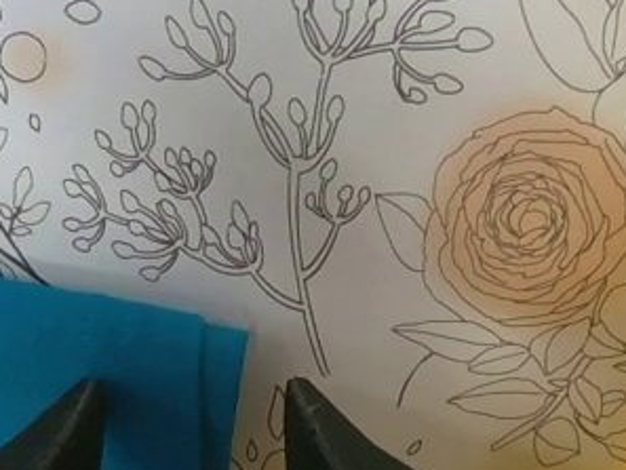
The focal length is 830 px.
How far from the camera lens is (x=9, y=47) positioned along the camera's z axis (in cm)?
14.7

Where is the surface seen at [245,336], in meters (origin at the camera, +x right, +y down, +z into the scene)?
(-0.013, 0.019, 0.153)

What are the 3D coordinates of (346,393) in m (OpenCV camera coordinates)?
(0.006, 0.030, 0.158)

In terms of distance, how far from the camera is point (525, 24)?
0.15m

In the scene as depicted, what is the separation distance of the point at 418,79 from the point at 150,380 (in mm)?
73

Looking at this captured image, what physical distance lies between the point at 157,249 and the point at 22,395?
39 mm

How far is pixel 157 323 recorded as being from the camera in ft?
0.50

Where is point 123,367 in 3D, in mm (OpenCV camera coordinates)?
(-36, 25, 152)

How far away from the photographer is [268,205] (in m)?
0.15

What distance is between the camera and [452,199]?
15.3 centimetres

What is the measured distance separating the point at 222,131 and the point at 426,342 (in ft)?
0.18

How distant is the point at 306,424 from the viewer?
117 millimetres

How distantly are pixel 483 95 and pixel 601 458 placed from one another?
0.07m

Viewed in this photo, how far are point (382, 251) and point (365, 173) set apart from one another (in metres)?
0.01

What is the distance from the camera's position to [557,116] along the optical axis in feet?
0.50

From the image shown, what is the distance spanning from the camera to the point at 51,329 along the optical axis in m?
0.15

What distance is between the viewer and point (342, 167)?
0.15 meters

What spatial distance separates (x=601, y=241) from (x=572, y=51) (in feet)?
0.11
